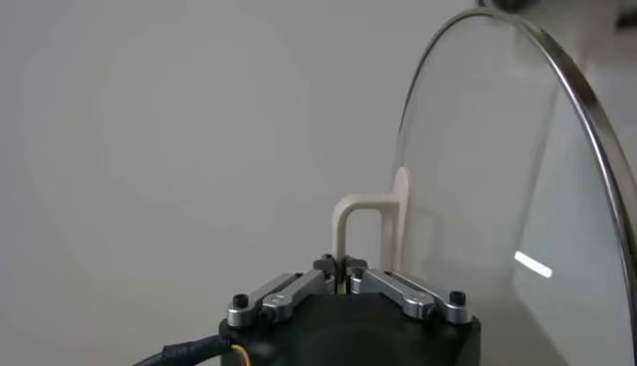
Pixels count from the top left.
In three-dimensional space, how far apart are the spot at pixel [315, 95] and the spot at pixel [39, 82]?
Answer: ~51.2 centimeters
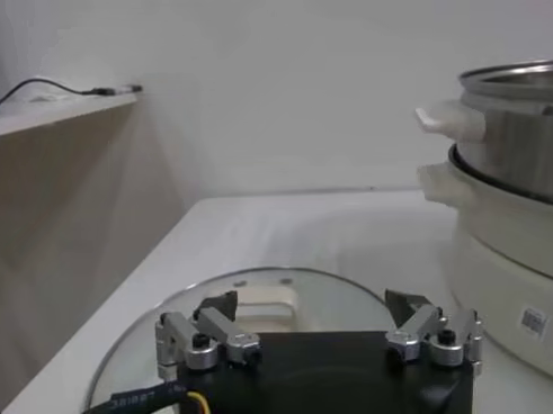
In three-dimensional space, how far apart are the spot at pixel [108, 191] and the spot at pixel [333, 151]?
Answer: ~46.5 centimeters
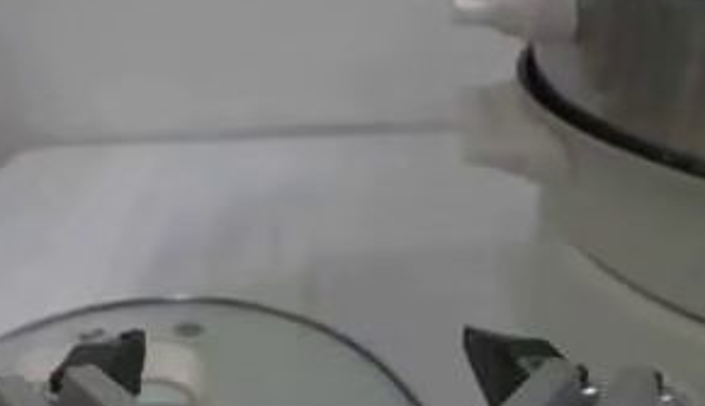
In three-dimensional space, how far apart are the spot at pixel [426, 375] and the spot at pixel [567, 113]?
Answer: ~16.2 centimeters
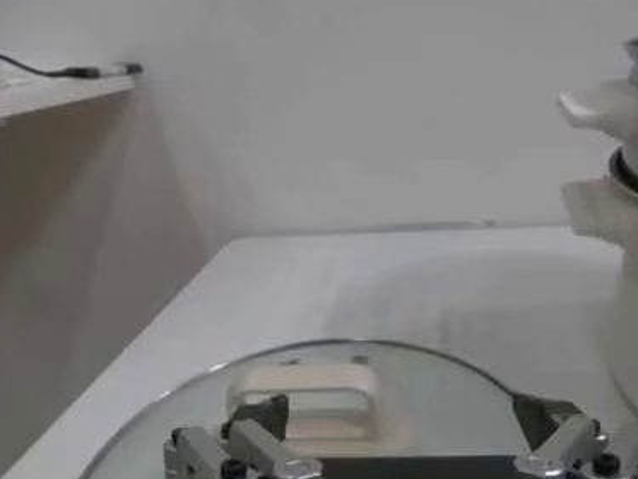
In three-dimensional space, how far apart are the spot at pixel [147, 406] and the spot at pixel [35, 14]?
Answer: ~52.9 centimeters
